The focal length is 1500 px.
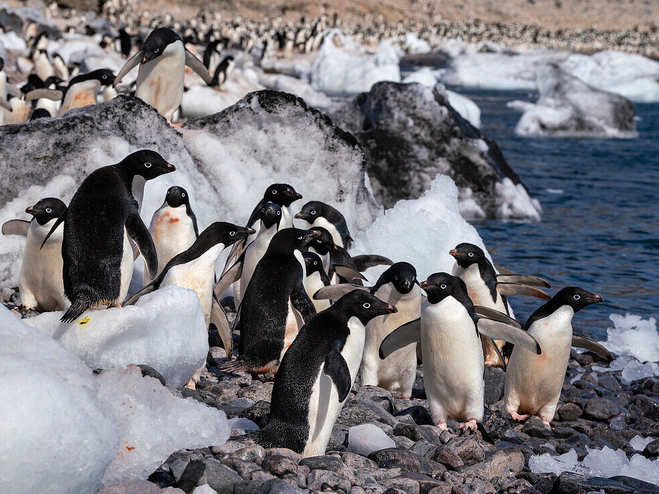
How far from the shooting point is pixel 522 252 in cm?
1995

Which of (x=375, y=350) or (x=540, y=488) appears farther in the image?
(x=375, y=350)

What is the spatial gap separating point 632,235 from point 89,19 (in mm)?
60294

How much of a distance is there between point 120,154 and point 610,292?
756cm

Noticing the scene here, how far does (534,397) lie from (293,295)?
187 cm

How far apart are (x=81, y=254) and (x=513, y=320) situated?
2.91 metres

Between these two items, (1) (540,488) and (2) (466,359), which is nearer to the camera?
(1) (540,488)

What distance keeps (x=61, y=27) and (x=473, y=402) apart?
57.2 meters

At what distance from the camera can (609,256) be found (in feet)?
66.5

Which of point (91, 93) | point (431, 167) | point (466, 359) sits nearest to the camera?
point (466, 359)

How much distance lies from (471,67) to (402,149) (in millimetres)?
50880

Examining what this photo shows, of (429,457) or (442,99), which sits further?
(442,99)

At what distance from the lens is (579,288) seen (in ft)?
32.0

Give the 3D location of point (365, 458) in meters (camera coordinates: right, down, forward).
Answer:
(0.16, 0.97, 6.86)

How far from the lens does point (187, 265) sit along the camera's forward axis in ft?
29.2

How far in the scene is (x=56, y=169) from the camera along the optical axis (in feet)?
38.1

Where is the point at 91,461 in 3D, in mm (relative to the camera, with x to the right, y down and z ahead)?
(-793, 714, 5011)

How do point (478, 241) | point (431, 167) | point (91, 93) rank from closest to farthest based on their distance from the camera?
point (478, 241) < point (91, 93) < point (431, 167)

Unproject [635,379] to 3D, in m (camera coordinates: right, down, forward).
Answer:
(2.56, 1.11, 12.57)

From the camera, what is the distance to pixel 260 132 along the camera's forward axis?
14279 millimetres

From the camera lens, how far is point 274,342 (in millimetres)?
9026

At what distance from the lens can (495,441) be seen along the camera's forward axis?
8625 mm

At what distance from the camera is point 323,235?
411 inches
